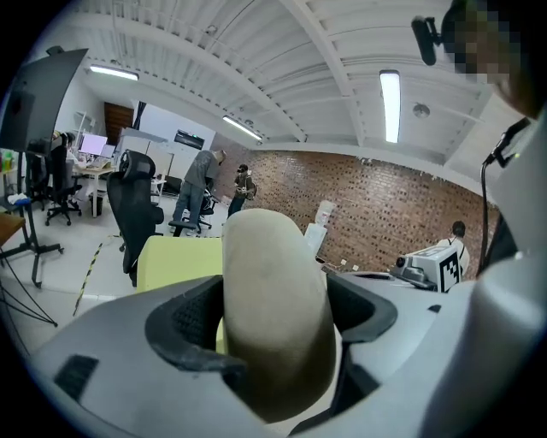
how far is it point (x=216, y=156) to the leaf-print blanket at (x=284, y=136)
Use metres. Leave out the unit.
Not in view
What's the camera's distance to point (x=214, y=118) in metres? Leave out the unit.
3.04
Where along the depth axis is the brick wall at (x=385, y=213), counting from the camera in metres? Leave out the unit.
1.85
